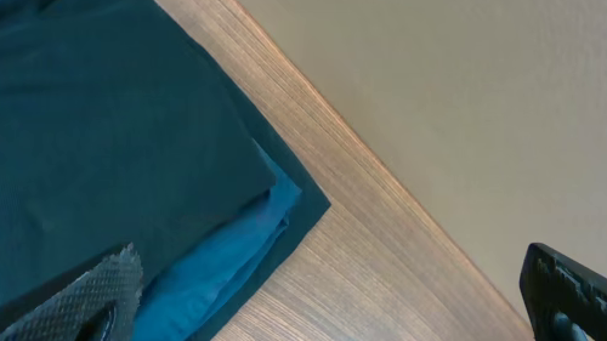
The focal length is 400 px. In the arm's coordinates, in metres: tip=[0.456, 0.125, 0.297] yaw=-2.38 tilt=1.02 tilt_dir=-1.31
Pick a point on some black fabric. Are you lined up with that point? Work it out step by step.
Black fabric: pixel (103, 158)
Going straight down, the gripper lands at: (145, 273)
Offset right in the picture ≈ -0.033 m
Offset up in the picture ≈ 0.059 m
Picture right, in the arm's axes = (cos(yaw), sin(yaw)) = (cos(-2.38), sin(-2.38)) = (-0.724, -0.690)
Picture up, in the arm's axes = (-sin(yaw), cos(yaw)) = (0.690, -0.724)
Move = offset right × picture right + offset up × picture up = -0.033 × (-0.724, -0.690) + 0.059 × (0.690, -0.724) = (0.065, -0.020) m
Target = tip + move = (0.456, 0.125) + (0.065, -0.020) = (0.521, 0.105) m
Distance to move = √(0.065² + (-0.020)²) = 0.068 m
Lined up (within 0.02 m)? 0.068 ≥ 0.02, so no
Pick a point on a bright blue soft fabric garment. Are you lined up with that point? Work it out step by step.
Bright blue soft fabric garment: pixel (189, 291)
Going straight down, the gripper lands at: (145, 273)
Offset right in the picture ≈ 0.041 m
Offset up in the picture ≈ -0.010 m
Picture right, in the arm's axes = (cos(yaw), sin(yaw)) = (cos(-2.38), sin(-2.38)) = (-0.724, -0.690)
Picture up, in the arm's axes = (-sin(yaw), cos(yaw)) = (0.690, -0.724)
Move = offset right × picture right + offset up × picture up = 0.041 × (-0.724, -0.690) + (-0.010) × (0.690, -0.724) = (-0.037, -0.021) m
Target = tip + move = (0.456, 0.125) + (-0.037, -0.021) = (0.419, 0.104) m
Distance to move = √((-0.037)² + (-0.021)²) = 0.043 m
Lined up (within 0.02 m)? 0.043 ≥ 0.02, so no
